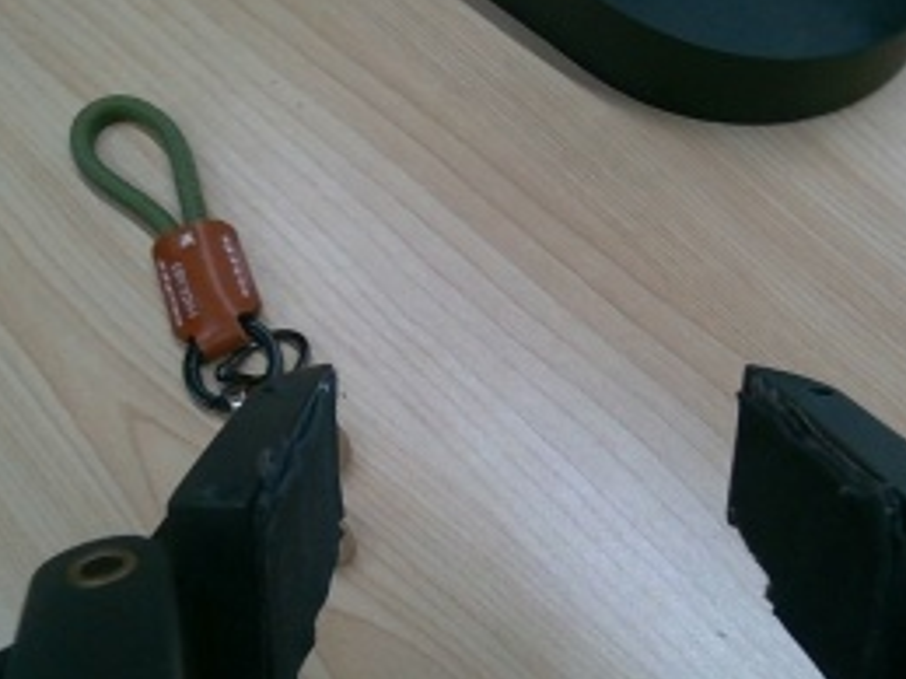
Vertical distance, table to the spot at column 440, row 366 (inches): 0.0
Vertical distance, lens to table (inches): 8.0
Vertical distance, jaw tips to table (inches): 3.7
